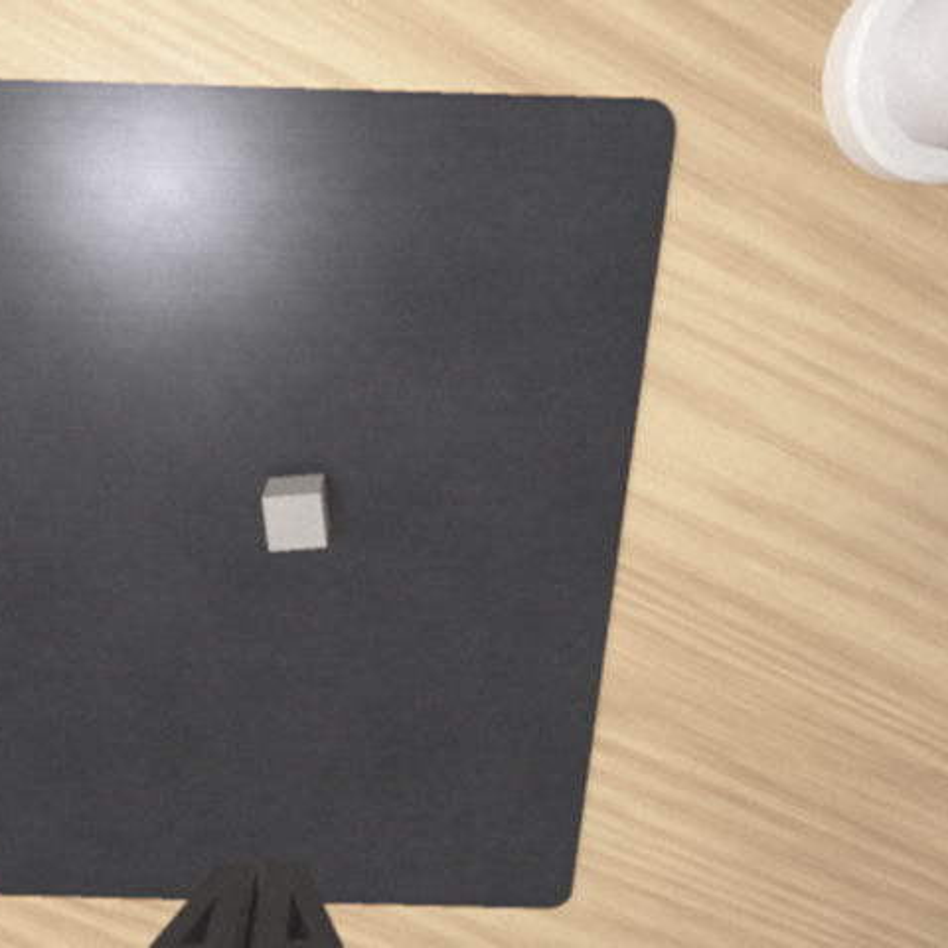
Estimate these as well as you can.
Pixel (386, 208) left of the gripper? No
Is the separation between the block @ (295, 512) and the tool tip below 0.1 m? No
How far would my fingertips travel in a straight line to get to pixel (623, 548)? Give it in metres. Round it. Roughly 0.36 m.
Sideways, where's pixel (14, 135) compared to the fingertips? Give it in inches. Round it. Roughly 5 in left.
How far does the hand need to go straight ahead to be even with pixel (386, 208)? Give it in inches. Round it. 12 in or so.
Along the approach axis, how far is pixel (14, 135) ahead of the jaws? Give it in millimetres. I'd say 296 mm.
